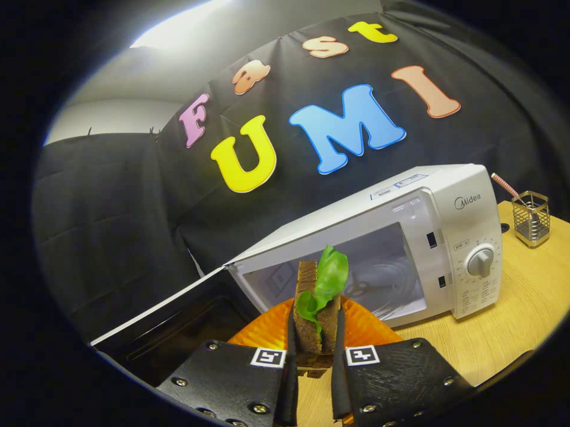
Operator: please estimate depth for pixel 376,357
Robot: 1.9 in
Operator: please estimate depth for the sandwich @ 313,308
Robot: 4.1 in
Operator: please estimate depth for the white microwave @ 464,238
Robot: 5.4 in
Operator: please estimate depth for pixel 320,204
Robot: 26.8 in
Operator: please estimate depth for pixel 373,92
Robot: 20.4 in
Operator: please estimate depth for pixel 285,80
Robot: 25.8 in
